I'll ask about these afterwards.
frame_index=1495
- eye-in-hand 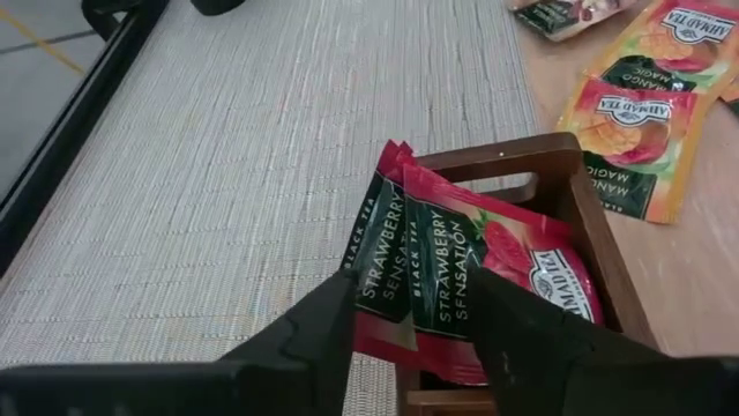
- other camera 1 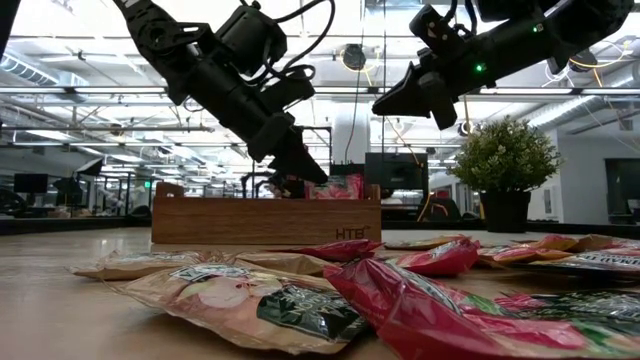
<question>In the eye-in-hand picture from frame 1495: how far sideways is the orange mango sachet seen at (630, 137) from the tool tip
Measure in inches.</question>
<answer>right: 4.9 inches</answer>
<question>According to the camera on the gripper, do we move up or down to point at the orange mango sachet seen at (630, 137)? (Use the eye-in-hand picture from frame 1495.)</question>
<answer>up</answer>
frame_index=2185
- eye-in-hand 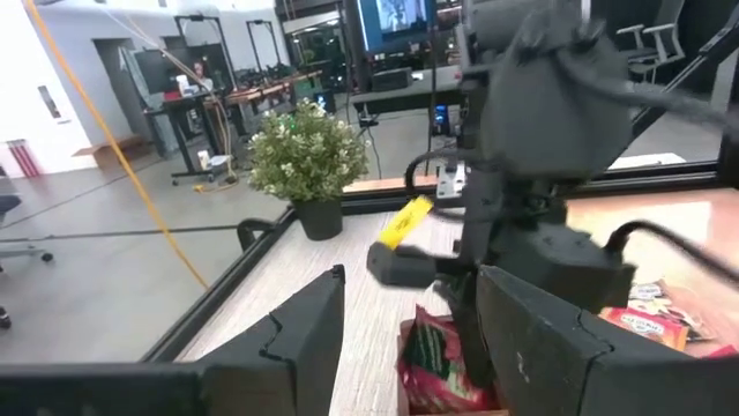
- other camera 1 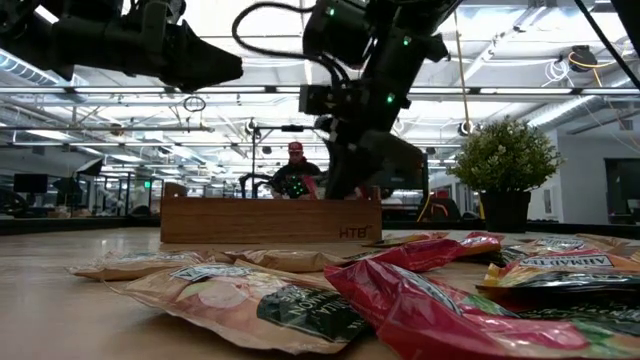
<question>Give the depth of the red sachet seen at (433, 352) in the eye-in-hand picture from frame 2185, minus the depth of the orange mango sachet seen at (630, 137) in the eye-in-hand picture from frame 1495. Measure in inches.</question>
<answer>2.9 inches</answer>
